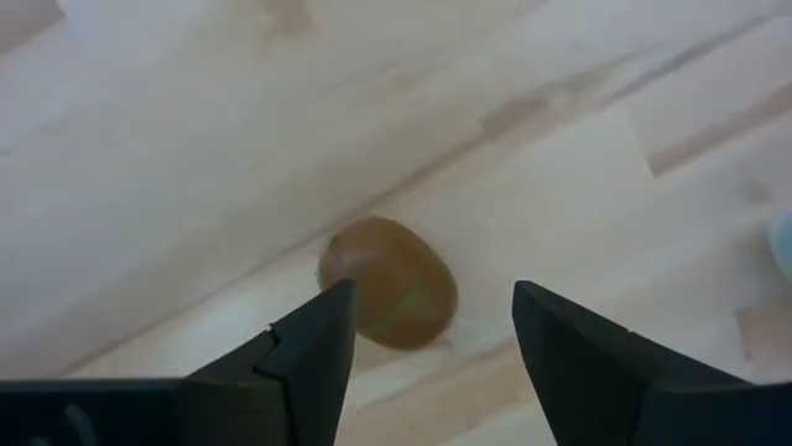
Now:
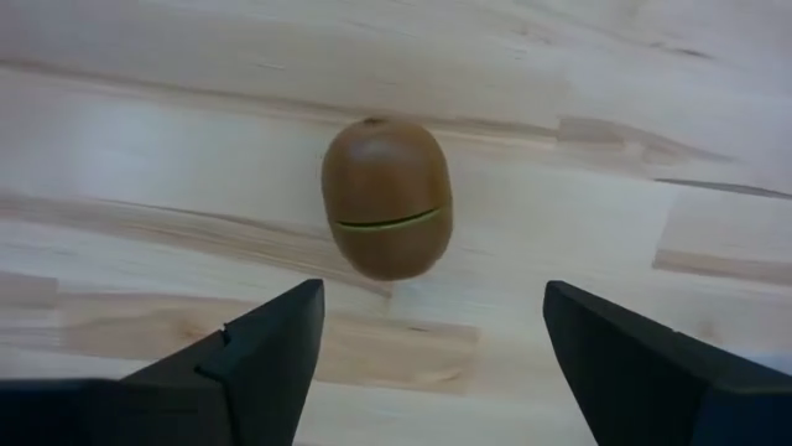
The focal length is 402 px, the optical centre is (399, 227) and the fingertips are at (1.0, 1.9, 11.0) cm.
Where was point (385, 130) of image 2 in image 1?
[346, 243]
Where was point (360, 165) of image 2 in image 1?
[347, 276]
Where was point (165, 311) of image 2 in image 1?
out of view
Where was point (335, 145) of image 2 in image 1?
[322, 271]
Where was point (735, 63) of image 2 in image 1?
out of view
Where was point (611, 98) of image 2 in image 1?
[510, 76]
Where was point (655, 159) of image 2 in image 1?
[584, 94]
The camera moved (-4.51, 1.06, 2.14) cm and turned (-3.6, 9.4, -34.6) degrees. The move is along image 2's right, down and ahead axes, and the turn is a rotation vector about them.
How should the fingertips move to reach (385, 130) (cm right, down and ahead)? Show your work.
Match in image 1: (346, 243)
Lens distortion: small
Corrected for the turn = (346, 243) rotated by (3.6, -9.4, 34.6) degrees = (289, 165)
Shift in x = 289 − 385 = -96 px
Pixels from centre = 289 − 399 = -110 px
Depth = (focal length × move right − pixels from centre × move ahead) / shift = (402 × (-4.51) − (-110) × 2.14) / (-96) = (-1813.02 − (-235.4)) / (-96) = -1577.62 / (-96) = 16.4 cm
Right of the camera = (x − centre x) × depth / focal length = (385 − 399) × 16.4 / 402 = -0.6 cm
Down from the camera = (y − centre y) × depth / focal length = (130 − 227) × 16.4 / 402 = -4.0 cm
From the fingertips = (right, down, depth) − fingertips = (-0.6, -4.0, 16.4) − (1.0, 1.9, 11.0) = (-1.6, -5.9, 5.4) cm
Between the fingers? no
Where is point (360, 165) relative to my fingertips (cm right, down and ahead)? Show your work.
Match in image 1: (347, 276)
Lens distortion: small
Corrected for the turn = (347, 276) rotated by (3.6, -9.4, 34.6) degrees = (270, 194)
Shift in x = 270 − 360 = -90 px
Pixels from centre = 270 − 399 = -129 px
Depth = (focal length × move right − pixels from centre × move ahead) / shift = (402 × (-4.51) − (-129) × 2.14) / (-90) = (-1813.02 − (-276.06)) / (-90) = -1536.96 / (-90) = 17.1 cm
Right of the camera = (x − centre x) × depth / focal length = (360 − 399) × 17.1 / 402 = -1.7 cm
Down from the camera = (y − centre y) × depth / focal length = (165 − 227) × 17.1 / 402 = -2.6 cm
From the fingertips = (right, down, depth) − fingertips = (-1.7, -2.6, 17.1) − (1.0, 1.9, 11.0) = (-2.7, -4.5, 6.1) cm
Between the fingers? no
